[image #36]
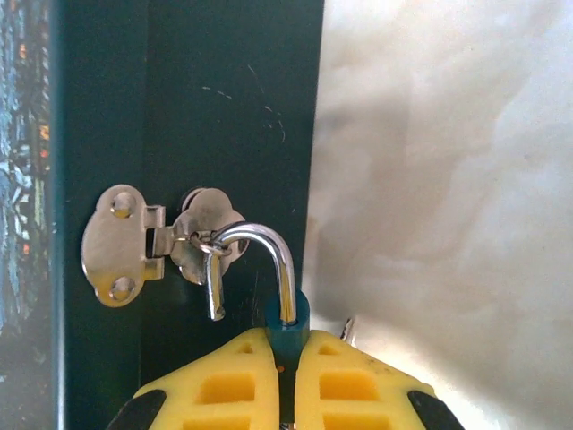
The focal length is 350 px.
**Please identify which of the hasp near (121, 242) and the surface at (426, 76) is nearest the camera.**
hasp near (121, 242)

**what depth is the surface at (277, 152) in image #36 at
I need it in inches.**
4.1

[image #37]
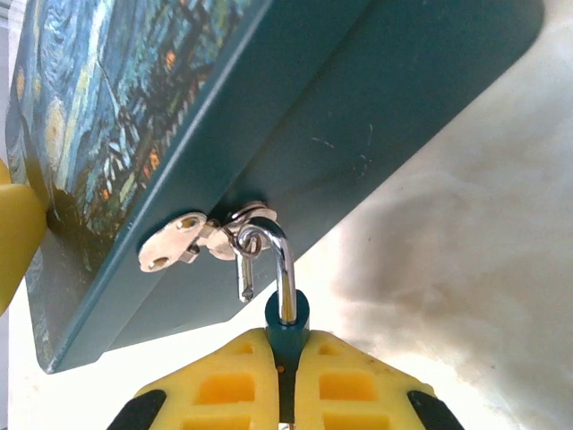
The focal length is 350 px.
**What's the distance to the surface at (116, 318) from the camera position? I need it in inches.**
4.0

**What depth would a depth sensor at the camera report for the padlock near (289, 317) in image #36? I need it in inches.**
3.2

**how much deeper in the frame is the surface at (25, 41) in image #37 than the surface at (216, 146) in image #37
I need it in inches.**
3.0

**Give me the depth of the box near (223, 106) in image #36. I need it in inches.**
3.4

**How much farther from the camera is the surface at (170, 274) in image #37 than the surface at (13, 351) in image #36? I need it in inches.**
1.2

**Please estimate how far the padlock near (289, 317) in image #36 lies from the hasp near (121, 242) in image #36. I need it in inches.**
1.6

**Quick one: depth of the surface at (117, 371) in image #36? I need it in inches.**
2.9

